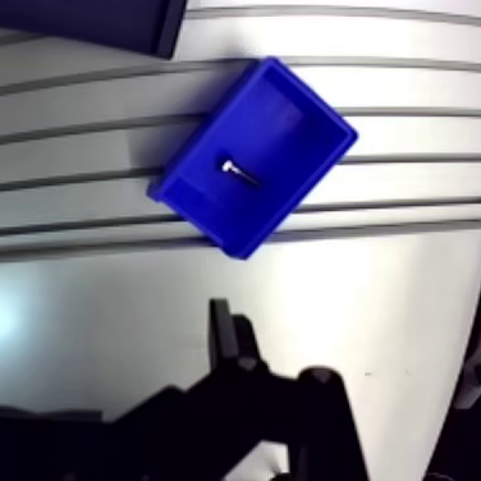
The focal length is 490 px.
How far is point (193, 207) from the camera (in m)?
0.46
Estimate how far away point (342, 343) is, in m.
0.55
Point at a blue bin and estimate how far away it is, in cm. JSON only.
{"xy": [274, 131], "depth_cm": 45.6}
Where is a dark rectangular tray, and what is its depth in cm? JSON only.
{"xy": [133, 26], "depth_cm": 41.1}
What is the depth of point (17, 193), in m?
0.49
